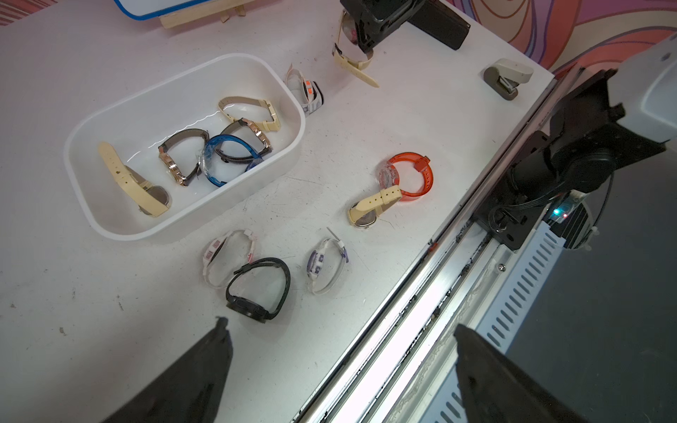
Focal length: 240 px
<question>If a cursor that belongs on the long beige watch located at (123, 177) sat on the black watch located at (241, 304) instead, which way would it be off, left or right?</question>
<answer>Right</answer>
<question>If the photo were rotated 180 degrees, which side of the long beige watch located at (123, 177) would the black watch located at (241, 304) be on, right or left?</question>
<answer>Left</answer>
